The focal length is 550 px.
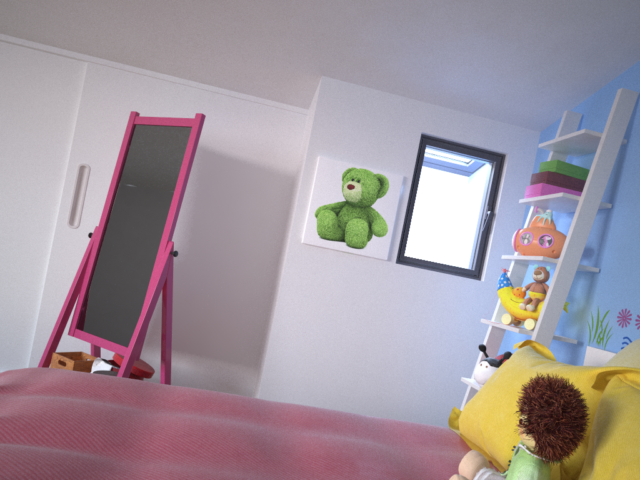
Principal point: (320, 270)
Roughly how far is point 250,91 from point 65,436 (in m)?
2.29

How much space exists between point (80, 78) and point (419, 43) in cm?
178

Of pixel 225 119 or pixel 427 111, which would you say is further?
pixel 225 119

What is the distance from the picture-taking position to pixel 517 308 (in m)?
2.37

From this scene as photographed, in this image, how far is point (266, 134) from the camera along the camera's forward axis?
121 inches

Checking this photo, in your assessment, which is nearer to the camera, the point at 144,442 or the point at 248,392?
the point at 144,442

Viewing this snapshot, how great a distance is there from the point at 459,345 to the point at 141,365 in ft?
5.31

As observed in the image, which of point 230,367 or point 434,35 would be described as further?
point 230,367

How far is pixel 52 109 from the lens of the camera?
9.57ft

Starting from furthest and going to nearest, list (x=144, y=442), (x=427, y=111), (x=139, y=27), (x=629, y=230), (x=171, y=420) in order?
(x=427, y=111) > (x=139, y=27) > (x=629, y=230) > (x=171, y=420) > (x=144, y=442)

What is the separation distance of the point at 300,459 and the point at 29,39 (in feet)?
8.80

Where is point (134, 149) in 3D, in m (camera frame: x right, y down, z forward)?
(-0.91, -0.59, 2.70)

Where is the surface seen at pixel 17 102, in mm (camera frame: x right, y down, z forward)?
(-1579, -877, 2885)

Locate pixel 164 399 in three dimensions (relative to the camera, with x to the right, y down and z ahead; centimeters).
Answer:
(-44, 36, 155)

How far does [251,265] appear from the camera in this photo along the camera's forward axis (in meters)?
3.10

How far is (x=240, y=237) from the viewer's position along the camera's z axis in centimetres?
308

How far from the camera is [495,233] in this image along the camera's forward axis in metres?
2.94

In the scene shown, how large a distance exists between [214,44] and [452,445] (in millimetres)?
2085

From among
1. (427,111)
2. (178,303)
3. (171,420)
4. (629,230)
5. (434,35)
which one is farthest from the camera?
(178,303)

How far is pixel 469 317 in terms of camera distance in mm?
2935

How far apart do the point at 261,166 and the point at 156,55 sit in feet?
2.52

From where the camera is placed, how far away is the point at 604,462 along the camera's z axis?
1.08 metres

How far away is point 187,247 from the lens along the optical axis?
3.04m
